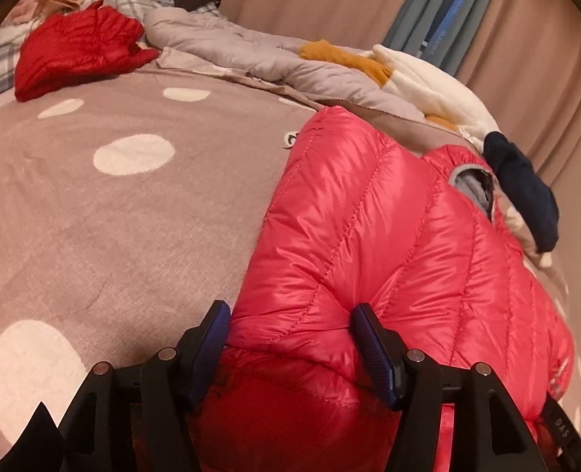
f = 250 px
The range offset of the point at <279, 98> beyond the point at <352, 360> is 27.3 cm.
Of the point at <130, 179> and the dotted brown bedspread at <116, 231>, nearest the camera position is the dotted brown bedspread at <116, 231>.
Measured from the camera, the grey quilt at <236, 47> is 44.6 cm away.
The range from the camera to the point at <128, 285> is 9.2 cm.
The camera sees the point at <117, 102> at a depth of 20.7 cm.
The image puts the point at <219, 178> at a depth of 16.7 cm.
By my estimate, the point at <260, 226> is 14.8 cm from the camera.
